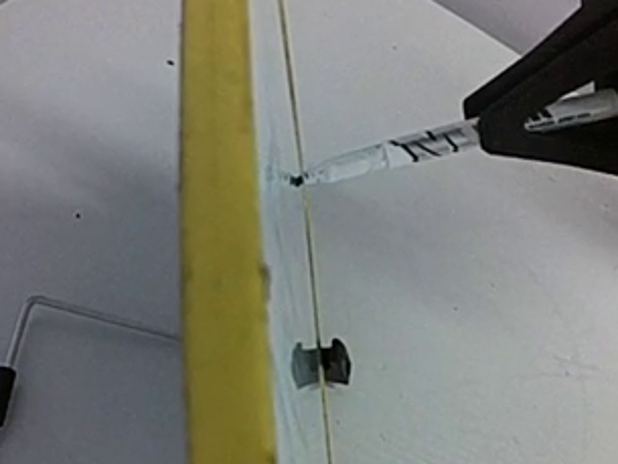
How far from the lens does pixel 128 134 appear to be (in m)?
0.42

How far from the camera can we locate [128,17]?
498mm

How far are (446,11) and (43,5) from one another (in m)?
0.40

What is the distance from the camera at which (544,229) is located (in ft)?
1.68

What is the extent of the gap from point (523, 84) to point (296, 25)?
0.37 m

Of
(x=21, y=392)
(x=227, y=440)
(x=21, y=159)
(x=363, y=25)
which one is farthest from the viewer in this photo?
(x=363, y=25)

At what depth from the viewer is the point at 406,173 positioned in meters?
0.49

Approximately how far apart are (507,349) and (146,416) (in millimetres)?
231

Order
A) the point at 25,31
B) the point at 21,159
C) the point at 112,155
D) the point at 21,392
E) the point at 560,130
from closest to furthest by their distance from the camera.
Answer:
the point at 560,130 → the point at 21,392 → the point at 21,159 → the point at 112,155 → the point at 25,31

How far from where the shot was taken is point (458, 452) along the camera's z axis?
0.36 meters

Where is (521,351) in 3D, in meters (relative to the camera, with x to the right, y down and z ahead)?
(0.137, 0.075, 0.426)

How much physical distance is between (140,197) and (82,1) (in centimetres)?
20.0

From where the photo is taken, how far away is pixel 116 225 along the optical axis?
378mm

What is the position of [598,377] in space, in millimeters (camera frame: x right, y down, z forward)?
(199, 97, 437)

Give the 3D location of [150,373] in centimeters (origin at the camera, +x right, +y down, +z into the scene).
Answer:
(-7.9, 6.9, 33.0)

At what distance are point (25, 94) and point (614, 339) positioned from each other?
442mm

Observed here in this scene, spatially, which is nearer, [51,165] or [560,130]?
[560,130]

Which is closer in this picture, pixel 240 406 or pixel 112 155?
pixel 240 406

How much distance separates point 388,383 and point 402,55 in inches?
12.75

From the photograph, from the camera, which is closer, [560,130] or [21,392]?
[560,130]

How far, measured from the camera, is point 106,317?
0.34 metres

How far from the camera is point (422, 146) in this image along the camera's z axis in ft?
0.75

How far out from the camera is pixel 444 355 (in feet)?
1.32
